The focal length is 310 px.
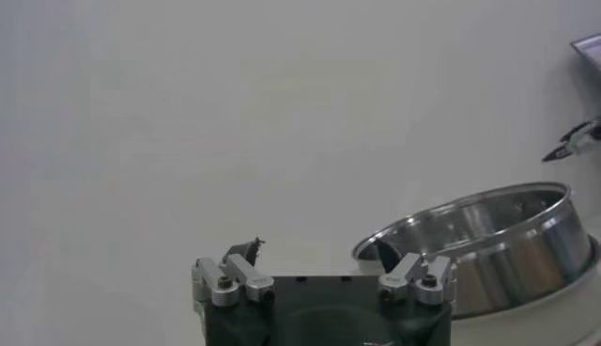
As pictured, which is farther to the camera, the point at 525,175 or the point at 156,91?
the point at 525,175

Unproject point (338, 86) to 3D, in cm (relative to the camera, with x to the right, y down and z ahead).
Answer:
(9.0, -21.8, 76.5)

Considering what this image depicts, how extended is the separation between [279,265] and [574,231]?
1.736 feet

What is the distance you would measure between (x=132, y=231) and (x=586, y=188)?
1168 millimetres

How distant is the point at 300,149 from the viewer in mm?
733

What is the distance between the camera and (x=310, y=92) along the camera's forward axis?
750 millimetres

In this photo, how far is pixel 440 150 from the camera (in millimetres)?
796

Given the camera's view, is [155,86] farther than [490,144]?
No

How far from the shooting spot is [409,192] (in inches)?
30.08

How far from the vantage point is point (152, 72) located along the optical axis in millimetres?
680

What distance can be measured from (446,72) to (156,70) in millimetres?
734

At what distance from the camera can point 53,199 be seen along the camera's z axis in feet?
2.102

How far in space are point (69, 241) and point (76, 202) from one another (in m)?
0.081

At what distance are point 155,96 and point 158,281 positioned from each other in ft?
1.325

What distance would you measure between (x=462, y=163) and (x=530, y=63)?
395mm

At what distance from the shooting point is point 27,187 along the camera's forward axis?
2.072ft

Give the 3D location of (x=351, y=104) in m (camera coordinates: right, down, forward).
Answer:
(0.123, -0.172, 0.769)

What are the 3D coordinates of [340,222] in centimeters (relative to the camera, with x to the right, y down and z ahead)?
(9.0, 11.2, 72.7)

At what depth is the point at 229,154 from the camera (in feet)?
2.307

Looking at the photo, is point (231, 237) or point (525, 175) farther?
point (525, 175)

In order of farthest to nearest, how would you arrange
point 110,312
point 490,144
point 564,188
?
1. point 490,144
2. point 110,312
3. point 564,188

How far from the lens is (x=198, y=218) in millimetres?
685

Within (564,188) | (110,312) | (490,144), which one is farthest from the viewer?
(490,144)
